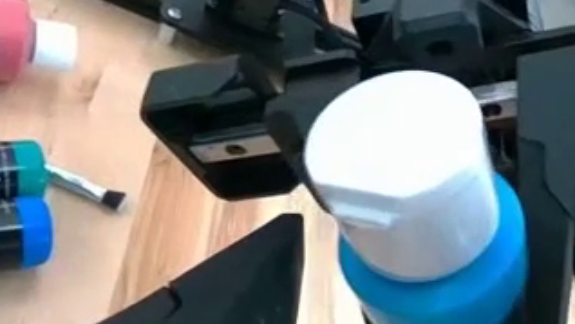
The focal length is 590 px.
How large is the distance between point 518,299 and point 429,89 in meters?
0.042

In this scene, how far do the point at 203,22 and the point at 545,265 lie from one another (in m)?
0.378

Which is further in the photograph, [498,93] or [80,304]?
[80,304]

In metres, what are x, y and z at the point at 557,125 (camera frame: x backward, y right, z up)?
(-0.125, 0.061, 0.008)

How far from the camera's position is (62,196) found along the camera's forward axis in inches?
13.63

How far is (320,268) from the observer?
0.390 metres

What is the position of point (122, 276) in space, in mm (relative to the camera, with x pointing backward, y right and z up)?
(-331, -85, -60)

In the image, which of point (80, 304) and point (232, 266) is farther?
point (80, 304)

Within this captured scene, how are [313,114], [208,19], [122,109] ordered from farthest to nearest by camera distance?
1. [208,19]
2. [122,109]
3. [313,114]

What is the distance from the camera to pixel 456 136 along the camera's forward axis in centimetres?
8.2

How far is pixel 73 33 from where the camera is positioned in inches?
14.66

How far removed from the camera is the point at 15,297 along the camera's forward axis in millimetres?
303

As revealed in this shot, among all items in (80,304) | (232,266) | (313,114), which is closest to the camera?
(232,266)

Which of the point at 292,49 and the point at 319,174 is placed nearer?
the point at 319,174

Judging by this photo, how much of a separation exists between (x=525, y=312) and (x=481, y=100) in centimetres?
7.1

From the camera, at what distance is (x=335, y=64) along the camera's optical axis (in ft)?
0.551

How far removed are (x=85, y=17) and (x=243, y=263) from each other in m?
0.396

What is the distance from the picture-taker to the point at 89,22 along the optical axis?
43.7 centimetres

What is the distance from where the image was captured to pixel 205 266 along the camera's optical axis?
0.085 metres

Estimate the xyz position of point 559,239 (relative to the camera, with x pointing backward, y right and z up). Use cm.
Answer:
(-11.9, 5.8, -1.7)

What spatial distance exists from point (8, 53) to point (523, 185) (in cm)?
30.7

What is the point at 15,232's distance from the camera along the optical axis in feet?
0.948
